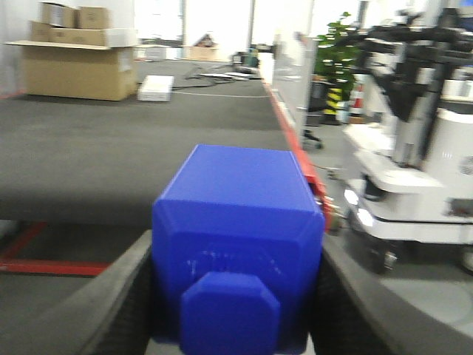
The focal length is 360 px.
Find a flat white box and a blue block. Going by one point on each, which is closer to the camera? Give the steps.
Flat white box: pixel (156, 88), depth ≈ 186.3 cm
Blue block: pixel (236, 200), depth ≈ 9.7 cm
Comparison: 9.7 < 186.3
Answer: blue block
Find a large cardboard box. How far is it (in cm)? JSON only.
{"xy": [75, 70], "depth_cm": 167.4}
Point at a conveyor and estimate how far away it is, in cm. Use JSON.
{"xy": [111, 163], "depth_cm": 97.7}
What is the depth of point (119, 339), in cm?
7.6
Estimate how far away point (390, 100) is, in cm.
175.7
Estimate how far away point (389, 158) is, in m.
2.022
